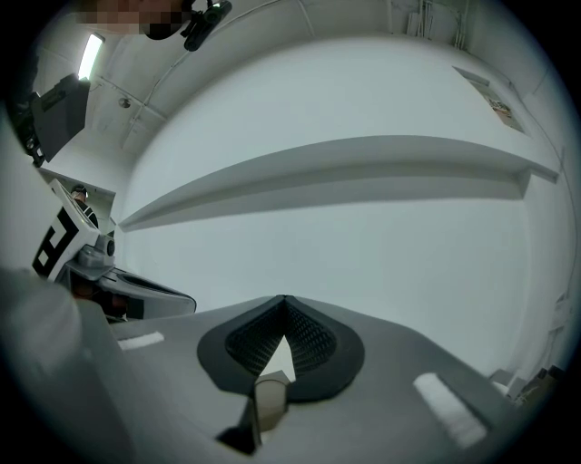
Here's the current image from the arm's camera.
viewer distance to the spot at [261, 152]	0.458 m.
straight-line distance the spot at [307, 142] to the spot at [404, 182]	0.385 m.
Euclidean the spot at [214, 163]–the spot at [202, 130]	0.435 m.
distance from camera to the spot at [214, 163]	0.556 m.
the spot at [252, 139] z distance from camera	0.496 m.
